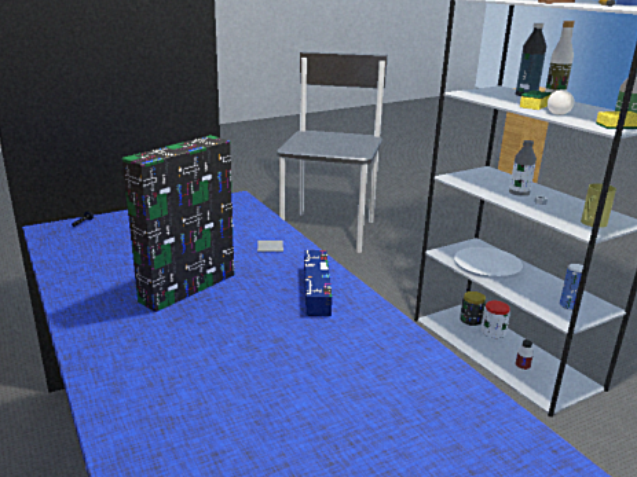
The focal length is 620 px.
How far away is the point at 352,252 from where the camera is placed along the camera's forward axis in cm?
293.4

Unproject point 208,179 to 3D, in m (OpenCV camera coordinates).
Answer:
(-0.204, -0.109, 1.129)

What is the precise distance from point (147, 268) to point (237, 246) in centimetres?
32.8

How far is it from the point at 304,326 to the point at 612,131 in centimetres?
101.6

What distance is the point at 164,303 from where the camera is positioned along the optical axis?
113.0 centimetres

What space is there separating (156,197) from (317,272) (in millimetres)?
344

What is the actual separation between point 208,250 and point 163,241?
4.66 inches

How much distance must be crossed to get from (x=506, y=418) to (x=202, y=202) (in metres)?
0.63

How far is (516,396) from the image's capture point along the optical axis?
199.9 centimetres

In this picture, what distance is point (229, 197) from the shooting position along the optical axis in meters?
1.19

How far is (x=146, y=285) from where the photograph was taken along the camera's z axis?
1109 mm

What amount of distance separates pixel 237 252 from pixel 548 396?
119.6 centimetres

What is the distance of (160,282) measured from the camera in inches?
43.59

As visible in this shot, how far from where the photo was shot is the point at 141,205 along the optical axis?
1.04m

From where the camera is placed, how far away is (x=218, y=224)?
3.880ft

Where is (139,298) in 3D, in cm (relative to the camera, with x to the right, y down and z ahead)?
(-33.8, 11.5, 114.1)

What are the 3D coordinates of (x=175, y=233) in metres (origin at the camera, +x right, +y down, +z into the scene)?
(-0.260, -0.010, 1.102)

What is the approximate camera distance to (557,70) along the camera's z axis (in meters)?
1.88
